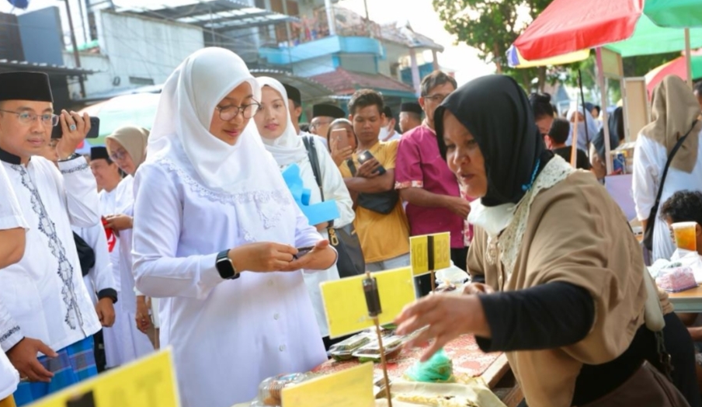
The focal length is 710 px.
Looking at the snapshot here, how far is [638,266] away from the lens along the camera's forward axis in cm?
161

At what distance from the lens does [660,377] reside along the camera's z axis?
1.69 m

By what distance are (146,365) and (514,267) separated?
861 millimetres

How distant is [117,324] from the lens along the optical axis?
16.9 ft

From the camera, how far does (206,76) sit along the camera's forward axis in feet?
7.57

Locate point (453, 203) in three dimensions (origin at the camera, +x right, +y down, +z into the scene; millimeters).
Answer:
(628, -2, 4323)

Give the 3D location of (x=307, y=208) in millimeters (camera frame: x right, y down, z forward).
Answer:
(-195, 23, 3154)

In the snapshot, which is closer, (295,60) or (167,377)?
(167,377)

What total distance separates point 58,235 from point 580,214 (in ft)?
7.64

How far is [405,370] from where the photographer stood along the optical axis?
7.37 feet

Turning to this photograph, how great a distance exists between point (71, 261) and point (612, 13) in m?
3.71

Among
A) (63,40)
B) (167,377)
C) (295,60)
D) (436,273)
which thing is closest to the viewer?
(167,377)

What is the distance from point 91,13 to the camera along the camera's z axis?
16.4 m

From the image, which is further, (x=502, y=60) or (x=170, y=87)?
(x=502, y=60)

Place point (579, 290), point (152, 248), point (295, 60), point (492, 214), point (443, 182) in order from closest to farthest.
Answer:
point (579, 290)
point (492, 214)
point (152, 248)
point (443, 182)
point (295, 60)

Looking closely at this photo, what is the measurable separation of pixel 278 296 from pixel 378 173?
219 cm

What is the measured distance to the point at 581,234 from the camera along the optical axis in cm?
145

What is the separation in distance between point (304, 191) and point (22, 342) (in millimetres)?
1367

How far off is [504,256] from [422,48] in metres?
32.5

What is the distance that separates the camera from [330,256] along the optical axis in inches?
93.2

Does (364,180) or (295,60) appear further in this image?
(295,60)

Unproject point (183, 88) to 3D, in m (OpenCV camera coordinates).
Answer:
(-0.55, -0.38, 2.36)

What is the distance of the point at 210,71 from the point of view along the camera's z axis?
2.30 m
